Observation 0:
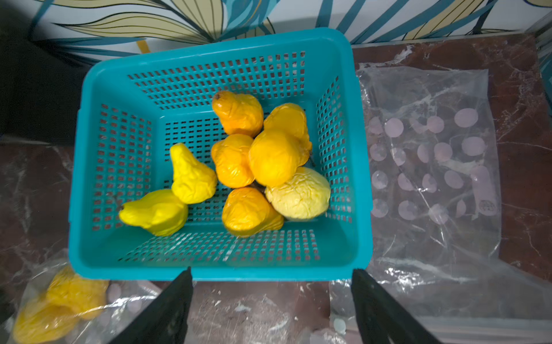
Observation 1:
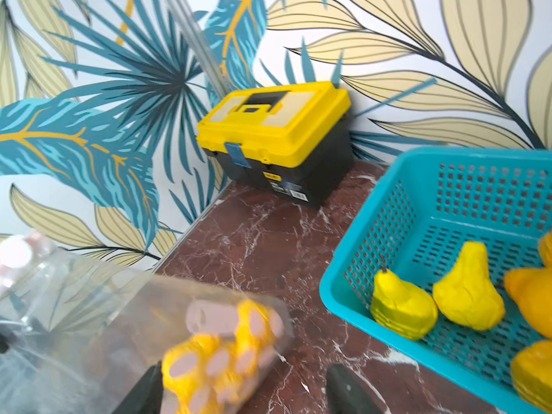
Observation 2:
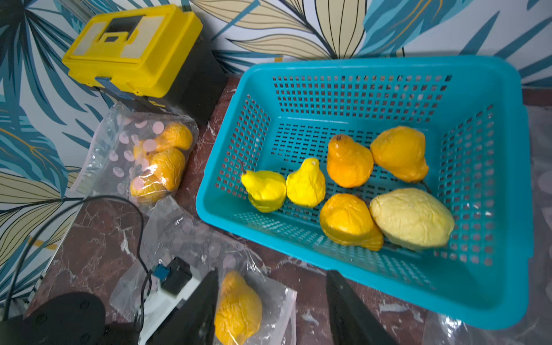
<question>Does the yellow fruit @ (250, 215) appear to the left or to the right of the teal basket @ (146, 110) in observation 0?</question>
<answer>Right.</answer>
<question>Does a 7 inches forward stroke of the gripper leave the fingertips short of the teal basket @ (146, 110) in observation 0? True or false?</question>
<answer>True.</answer>
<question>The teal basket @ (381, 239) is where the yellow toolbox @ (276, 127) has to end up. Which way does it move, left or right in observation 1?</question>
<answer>Right.</answer>
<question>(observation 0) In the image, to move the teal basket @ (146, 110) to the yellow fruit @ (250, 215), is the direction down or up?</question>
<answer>Down.</answer>
